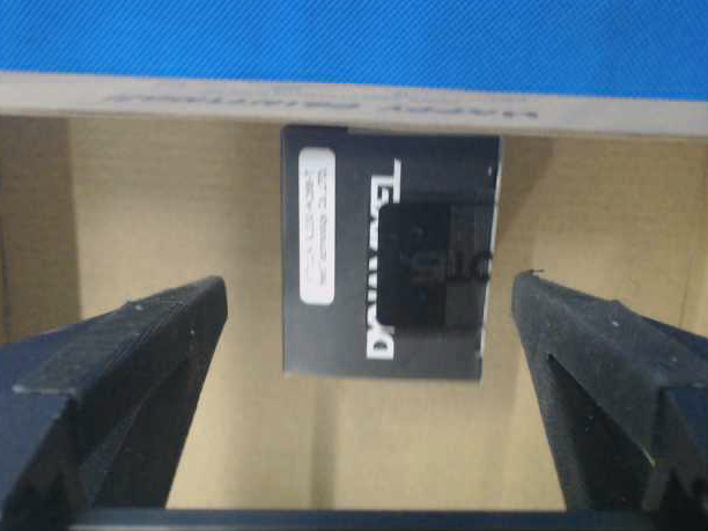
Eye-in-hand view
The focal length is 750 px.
The box at (389, 251) sits 166 mm from the camera.
The estimated depth of the surface at (570, 63) from the camera is 203 mm.
The surface at (380, 319) is at a depth of 170 mm.
distance from the box at (389, 251) to the surface at (363, 263) is roughly 6 mm
